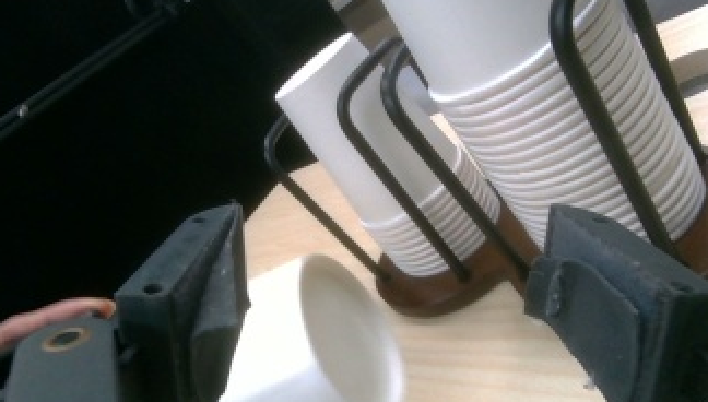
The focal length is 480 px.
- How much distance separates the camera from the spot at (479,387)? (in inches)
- 8.4 in
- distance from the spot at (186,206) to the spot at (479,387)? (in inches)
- 51.2 in
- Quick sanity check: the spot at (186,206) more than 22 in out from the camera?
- Yes
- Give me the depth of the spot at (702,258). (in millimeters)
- 179 mm
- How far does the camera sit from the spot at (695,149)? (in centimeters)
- 20.9 cm
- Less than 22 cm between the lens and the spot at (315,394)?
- Yes
